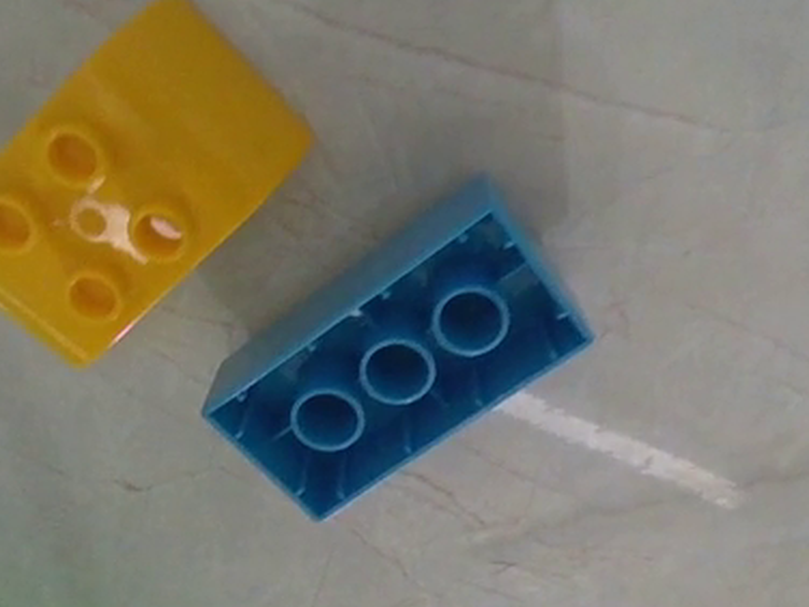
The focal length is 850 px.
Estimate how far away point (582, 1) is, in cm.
14.3
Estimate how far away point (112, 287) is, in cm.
13.6
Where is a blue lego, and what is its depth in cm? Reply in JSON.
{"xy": [450, 317], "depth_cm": 14.9}
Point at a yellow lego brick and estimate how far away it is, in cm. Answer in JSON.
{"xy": [164, 140], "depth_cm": 12.9}
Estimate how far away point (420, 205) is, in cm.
15.8
